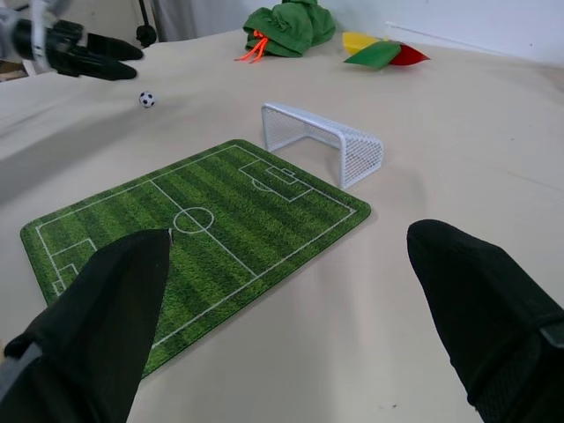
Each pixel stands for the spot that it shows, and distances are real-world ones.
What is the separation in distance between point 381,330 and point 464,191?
0.572 feet

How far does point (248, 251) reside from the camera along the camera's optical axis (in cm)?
26.6

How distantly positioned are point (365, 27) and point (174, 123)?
59.5cm

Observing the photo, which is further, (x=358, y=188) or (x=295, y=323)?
(x=358, y=188)

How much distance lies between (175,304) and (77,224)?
140 millimetres

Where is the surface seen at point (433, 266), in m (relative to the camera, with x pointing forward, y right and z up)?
(0.087, 0.039, -0.014)

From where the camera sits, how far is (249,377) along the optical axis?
0.189 metres

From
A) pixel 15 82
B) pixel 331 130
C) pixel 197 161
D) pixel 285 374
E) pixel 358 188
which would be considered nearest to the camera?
pixel 285 374

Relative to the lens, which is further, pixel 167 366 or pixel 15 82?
pixel 15 82

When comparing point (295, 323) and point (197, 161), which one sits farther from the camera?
point (197, 161)

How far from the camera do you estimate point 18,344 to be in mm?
59

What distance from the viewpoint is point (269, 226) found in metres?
0.288

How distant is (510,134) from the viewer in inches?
15.51

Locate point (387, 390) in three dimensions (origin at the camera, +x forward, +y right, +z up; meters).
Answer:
(0.179, 0.057, -0.093)

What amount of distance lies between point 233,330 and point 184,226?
4.49 inches

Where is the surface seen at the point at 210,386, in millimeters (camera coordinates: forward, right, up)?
(186, -36, -94)

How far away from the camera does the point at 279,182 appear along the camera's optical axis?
1.114 ft

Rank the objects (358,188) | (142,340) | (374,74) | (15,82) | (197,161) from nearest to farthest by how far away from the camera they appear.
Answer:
(142,340) < (358,188) < (197,161) < (374,74) < (15,82)

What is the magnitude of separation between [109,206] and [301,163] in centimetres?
19.2

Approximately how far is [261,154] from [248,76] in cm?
29.3

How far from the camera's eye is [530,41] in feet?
1.993

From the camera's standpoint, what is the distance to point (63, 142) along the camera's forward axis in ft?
1.439

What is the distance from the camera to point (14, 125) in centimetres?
49.4
